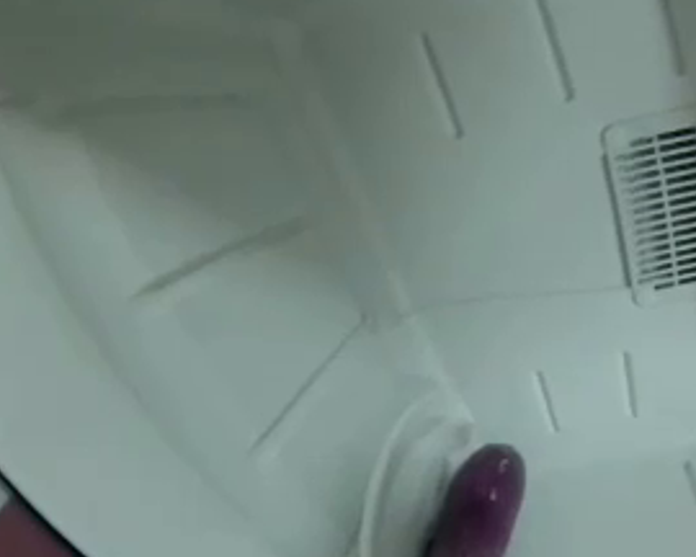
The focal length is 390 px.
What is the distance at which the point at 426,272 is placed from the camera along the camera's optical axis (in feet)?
0.837

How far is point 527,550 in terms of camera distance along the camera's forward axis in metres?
0.201

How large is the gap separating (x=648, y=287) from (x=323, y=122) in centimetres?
22.0

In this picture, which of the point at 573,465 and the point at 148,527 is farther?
the point at 573,465

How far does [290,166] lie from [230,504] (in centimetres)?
16.6

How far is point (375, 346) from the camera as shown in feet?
0.745

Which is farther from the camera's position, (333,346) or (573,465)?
(573,465)

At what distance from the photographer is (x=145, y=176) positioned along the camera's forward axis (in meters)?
0.146

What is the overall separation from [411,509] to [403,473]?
0.82 inches

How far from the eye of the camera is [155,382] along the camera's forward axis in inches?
4.78

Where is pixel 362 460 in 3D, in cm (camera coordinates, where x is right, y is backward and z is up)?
(0.4, -17.8, -8.7)

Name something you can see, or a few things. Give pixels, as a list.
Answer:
- eggplant (488, 504)

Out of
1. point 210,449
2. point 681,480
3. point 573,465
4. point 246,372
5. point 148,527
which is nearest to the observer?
point 148,527

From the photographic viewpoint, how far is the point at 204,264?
0.156 m

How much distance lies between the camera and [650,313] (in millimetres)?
200

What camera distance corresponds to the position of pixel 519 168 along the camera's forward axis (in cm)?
21.4

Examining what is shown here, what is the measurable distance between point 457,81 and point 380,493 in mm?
223

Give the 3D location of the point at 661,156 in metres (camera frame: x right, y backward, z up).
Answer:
(0.161, -0.176, 0.081)
